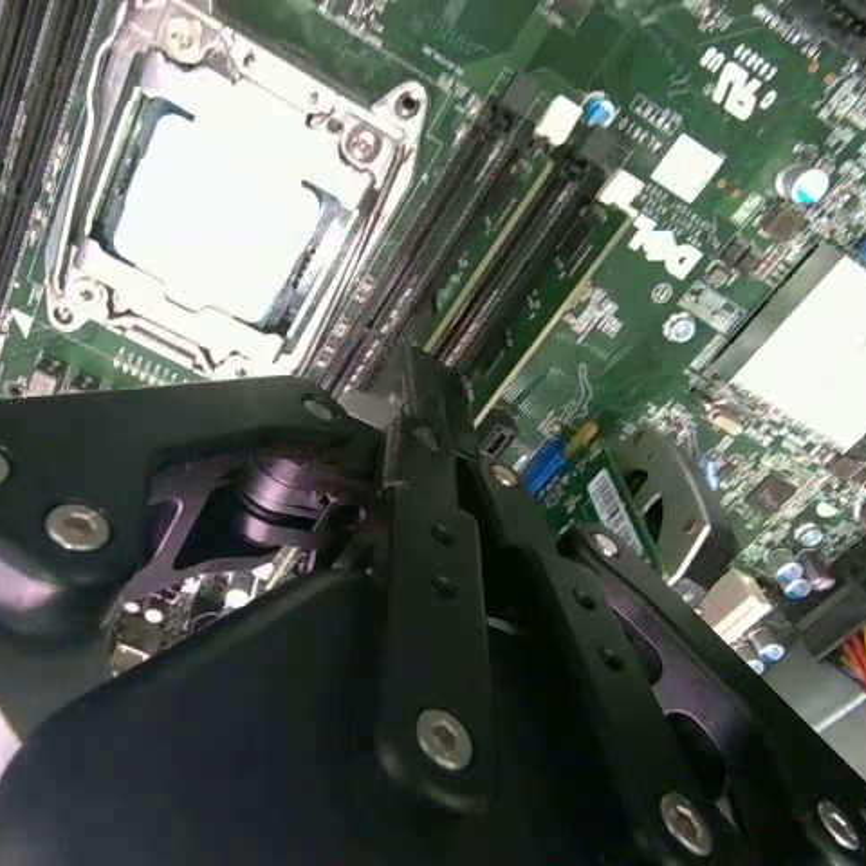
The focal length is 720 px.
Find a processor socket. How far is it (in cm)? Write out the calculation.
Location: (248, 184)
Opposite edges: (180, 363), (280, 57)
Size in pixels = √((280 - 180)² + (363 - 57)²) = 322 px
Physical size ≈ 8.3 cm
Distance = focal length × physical size / size in pixels = 720 × 8.3 / 322 = 18.6 cm
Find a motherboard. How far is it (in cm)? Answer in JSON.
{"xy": [659, 217], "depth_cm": 18.0}
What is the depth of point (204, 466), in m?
0.10
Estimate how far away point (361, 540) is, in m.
0.10
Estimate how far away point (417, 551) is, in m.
0.09
